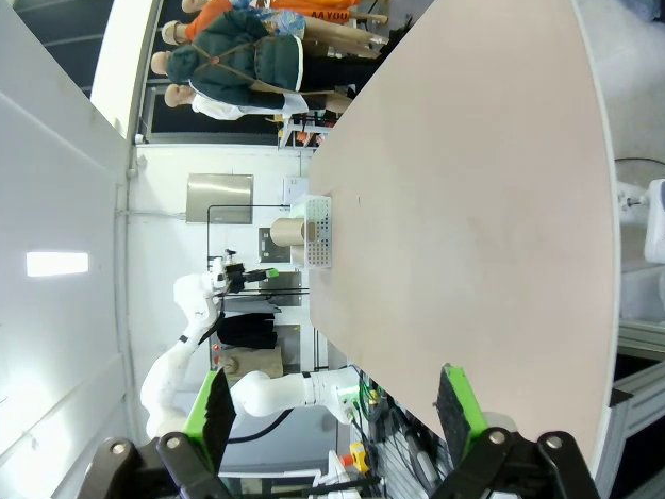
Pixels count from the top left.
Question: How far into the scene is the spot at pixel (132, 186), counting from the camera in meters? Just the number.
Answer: 3.88

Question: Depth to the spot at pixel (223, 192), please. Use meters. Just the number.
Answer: 4.20

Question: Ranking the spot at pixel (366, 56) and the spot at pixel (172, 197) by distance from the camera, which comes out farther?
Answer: spot at pixel (172, 197)

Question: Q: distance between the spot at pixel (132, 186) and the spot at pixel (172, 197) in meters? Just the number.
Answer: 0.50

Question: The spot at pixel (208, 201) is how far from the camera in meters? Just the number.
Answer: 4.13

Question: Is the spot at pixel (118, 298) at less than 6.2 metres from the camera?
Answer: Yes.

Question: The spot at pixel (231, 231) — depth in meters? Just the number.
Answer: 4.18

